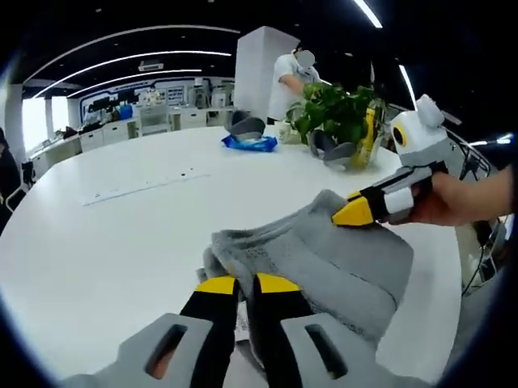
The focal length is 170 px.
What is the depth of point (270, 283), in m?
0.093
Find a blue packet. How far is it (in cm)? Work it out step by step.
Position in the image: (265, 145)
Opposite edges: (223, 142), (277, 144)
Apparent size = √((277 - 223)² + (144 - 142)²) = 54 px
True size ≈ 17.4 cm
Depth = focal length · true size / apparent size = 170 · 17.4 / 54 = 54.8 cm
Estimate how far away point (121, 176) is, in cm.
32.6
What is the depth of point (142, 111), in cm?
185.6
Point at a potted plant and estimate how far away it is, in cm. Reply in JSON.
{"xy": [350, 117], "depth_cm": 44.7}
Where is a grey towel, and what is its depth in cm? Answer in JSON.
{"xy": [351, 272], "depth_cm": 12.9}
